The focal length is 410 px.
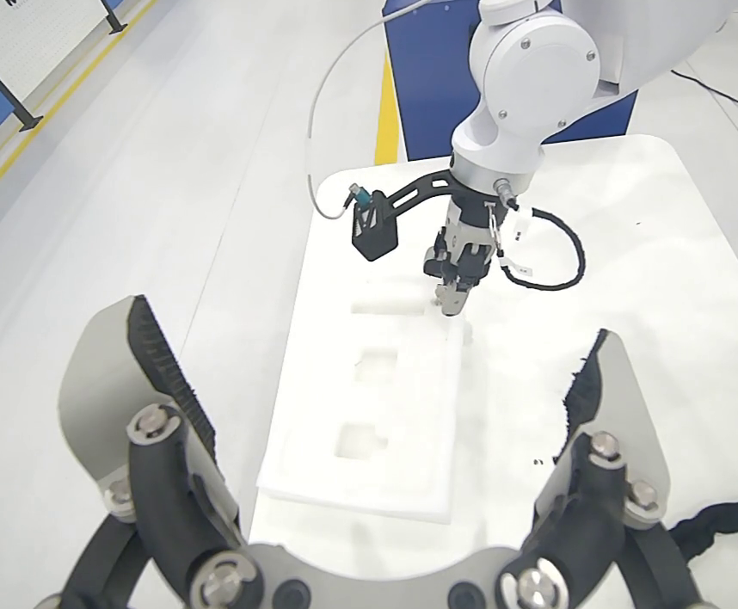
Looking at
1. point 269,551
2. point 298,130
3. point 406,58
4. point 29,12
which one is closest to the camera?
point 269,551

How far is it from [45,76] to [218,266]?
2844mm

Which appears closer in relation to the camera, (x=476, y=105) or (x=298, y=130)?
(x=476, y=105)

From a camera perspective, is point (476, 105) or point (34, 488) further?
point (34, 488)

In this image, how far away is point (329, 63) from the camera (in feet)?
7.689

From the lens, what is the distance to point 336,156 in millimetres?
1824

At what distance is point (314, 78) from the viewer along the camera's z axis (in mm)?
2268

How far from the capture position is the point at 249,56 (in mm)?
2614

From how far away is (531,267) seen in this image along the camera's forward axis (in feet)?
1.842

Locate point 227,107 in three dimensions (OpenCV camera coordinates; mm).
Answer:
(-783, -1087, 2293)

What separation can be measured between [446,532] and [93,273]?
185.3 cm

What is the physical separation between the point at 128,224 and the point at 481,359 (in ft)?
6.228

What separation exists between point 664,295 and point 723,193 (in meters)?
1.222

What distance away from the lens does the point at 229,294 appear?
1.487m

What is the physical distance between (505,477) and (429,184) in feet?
0.989

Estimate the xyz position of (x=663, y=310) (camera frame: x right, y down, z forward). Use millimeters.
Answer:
(360, 8, 482)

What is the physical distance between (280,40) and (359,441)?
2.947 meters

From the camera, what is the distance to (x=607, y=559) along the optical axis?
0.216 ft

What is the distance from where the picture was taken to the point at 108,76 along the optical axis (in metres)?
3.018

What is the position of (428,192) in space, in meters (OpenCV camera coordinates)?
(0.052, -0.098, 0.361)

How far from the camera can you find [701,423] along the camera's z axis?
1.315 ft

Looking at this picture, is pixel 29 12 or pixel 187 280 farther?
pixel 29 12

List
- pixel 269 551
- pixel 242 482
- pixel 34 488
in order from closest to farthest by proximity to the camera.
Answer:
pixel 269 551 < pixel 242 482 < pixel 34 488
